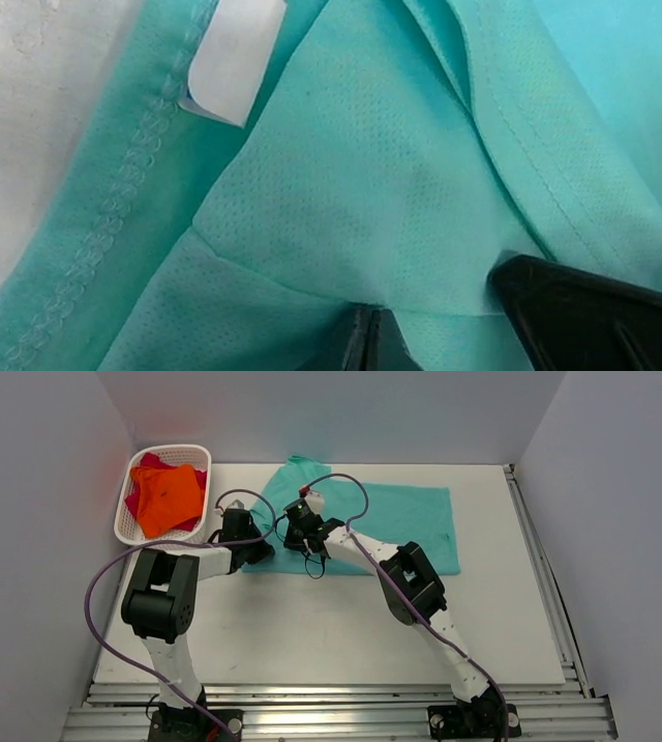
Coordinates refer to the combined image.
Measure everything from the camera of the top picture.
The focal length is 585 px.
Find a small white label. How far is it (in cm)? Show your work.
Pixel: (231, 66)
Opposite edges: (203, 35), (269, 61)
Size in pixels = √((269 - 203)² + (61 - 35)²) = 71 px
Physical size ≈ 1.4 cm
Depth = focal length · physical size / size in pixels = 585 · 1.4 / 71 = 11.5 cm
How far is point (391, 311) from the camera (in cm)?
13.7
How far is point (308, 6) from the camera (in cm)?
12.8
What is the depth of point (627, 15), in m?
0.181
